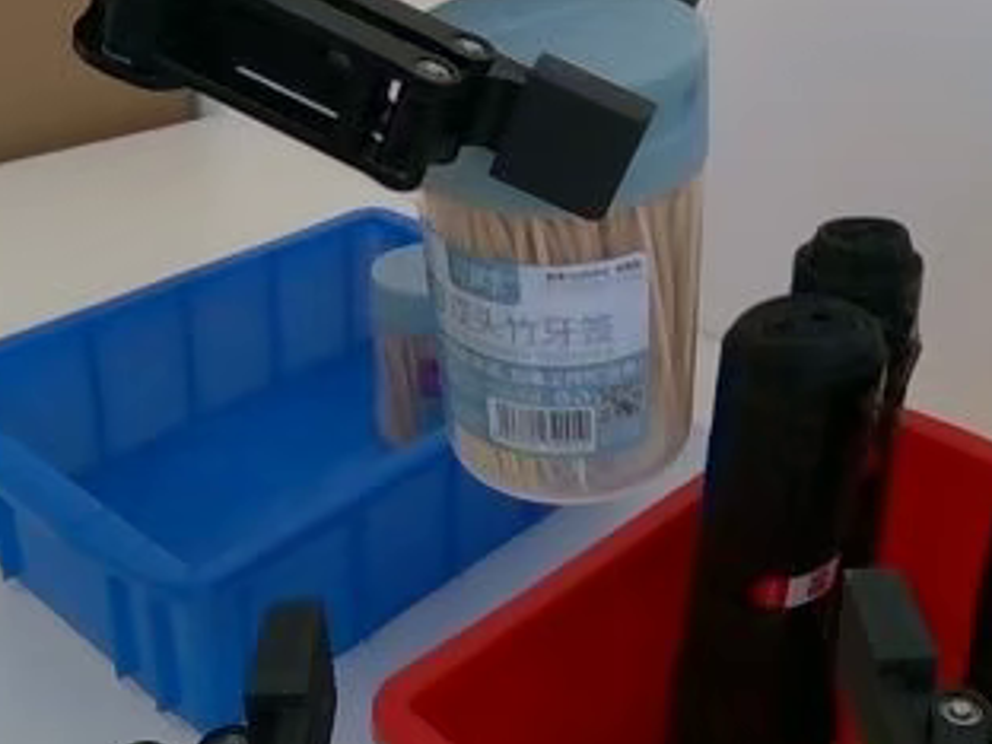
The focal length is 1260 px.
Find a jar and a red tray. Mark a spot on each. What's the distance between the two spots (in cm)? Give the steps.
Jar: pixel (567, 313), depth ≈ 19.8 cm
Red tray: pixel (523, 726), depth ≈ 37.0 cm
Difference in the image plane ≈ 13.4 cm
Depth difference = 37.0 - 19.8 = 17.2 cm
Distance = √(difference in the image plane² + depth difference²) = √(13.4² + 17.2²) = 21.8 cm
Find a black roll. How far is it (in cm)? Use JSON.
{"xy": [806, 357], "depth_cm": 31.4}
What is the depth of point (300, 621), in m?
0.157
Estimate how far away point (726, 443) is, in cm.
33.0
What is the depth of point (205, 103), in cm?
93.3
